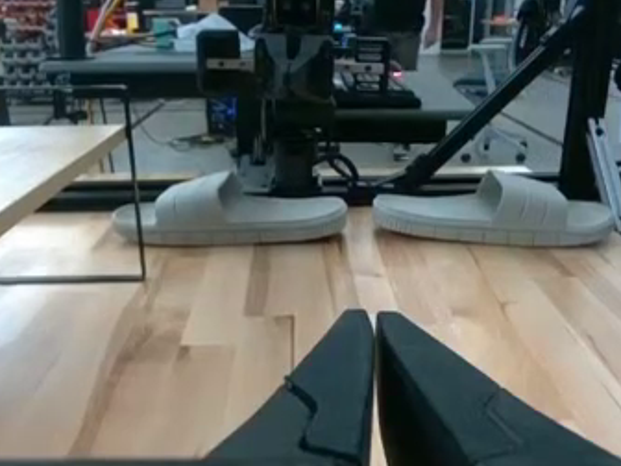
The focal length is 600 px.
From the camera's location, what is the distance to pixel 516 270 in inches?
26.39

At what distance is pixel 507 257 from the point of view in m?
0.703

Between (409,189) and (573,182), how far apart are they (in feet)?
0.754

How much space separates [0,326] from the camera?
0.578 m

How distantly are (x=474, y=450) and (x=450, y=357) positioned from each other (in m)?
0.025

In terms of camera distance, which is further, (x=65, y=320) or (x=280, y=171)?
(x=280, y=171)

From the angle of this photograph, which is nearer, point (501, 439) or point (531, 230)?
point (501, 439)

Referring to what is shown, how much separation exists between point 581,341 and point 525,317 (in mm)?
59

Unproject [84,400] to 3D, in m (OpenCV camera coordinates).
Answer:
(-0.177, 0.130, 0.467)

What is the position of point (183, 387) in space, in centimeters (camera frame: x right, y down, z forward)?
(-10.1, 12.3, 48.0)

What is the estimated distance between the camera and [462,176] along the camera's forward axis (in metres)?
0.933

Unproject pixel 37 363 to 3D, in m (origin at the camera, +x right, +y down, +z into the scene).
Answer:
(-0.235, 0.112, 0.517)

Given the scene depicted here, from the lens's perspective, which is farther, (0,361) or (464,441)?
(0,361)

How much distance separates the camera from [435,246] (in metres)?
0.737

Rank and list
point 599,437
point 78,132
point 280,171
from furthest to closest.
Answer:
point 280,171
point 78,132
point 599,437

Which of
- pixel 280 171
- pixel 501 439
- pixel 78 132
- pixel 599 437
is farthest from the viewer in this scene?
pixel 280 171

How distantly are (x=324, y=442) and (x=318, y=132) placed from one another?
27.92 inches

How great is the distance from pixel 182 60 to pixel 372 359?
1.472 metres

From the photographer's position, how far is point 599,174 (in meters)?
0.769

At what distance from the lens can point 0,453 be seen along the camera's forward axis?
0.411 m

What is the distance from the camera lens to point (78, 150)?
0.500 meters

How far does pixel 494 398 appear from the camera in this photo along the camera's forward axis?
0.235 feet

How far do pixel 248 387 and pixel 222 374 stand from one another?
3.0 cm
